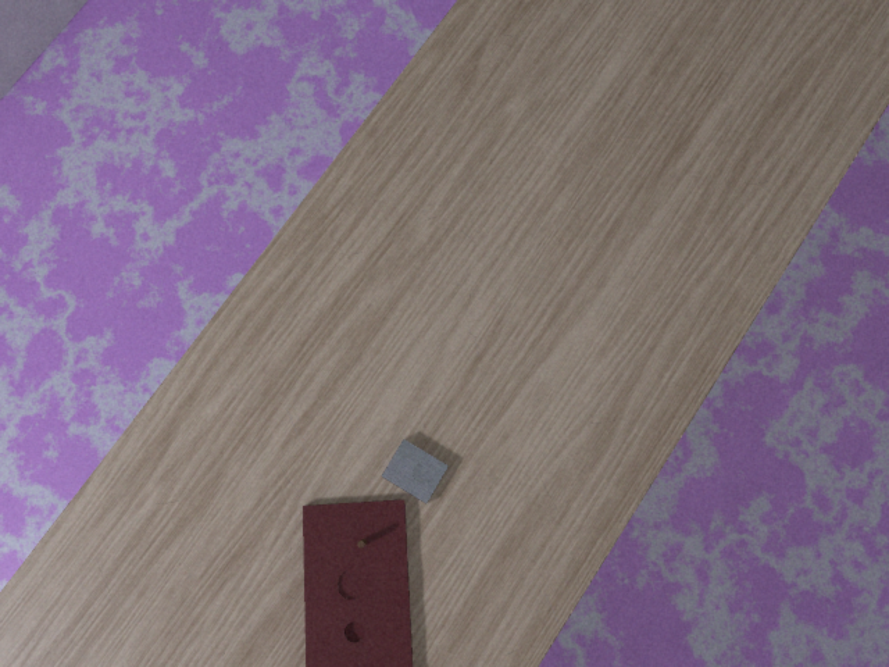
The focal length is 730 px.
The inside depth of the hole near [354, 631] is 0.6 cm.
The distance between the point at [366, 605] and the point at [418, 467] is 16.5 cm.
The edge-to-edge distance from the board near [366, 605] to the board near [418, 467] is 0.9 cm.
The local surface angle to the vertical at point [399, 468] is 90°.
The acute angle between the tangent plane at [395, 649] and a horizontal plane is 0°.
